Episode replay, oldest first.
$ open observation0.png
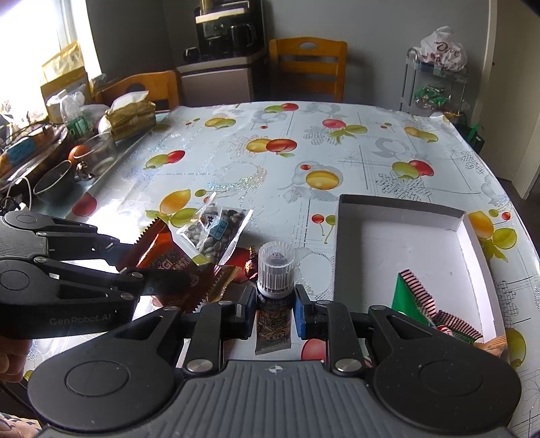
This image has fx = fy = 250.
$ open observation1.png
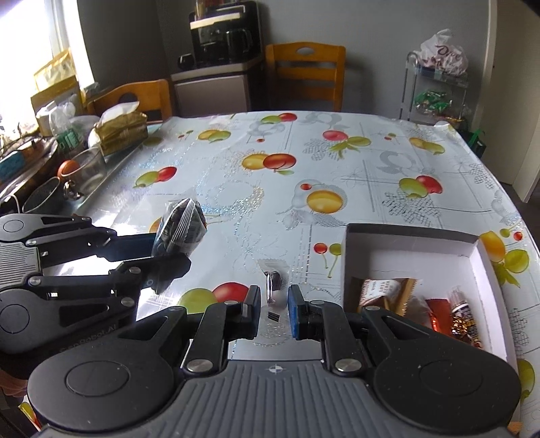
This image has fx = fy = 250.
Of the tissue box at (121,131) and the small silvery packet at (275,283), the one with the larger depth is the tissue box.
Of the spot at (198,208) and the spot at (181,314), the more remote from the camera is the spot at (198,208).
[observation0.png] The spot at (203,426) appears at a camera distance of 3.6 cm.
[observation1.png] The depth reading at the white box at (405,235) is 27.8 cm.
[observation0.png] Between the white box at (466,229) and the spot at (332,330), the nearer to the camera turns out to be the spot at (332,330).
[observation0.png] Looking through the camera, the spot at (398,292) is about 19.1 cm away.
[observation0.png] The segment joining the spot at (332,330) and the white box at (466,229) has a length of 31.9 cm.
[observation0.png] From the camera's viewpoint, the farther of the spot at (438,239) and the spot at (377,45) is the spot at (377,45).
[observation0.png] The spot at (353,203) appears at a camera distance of 31.4 cm.
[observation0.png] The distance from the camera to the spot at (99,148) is 42.9 cm.
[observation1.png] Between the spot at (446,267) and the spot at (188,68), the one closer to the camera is the spot at (446,267).
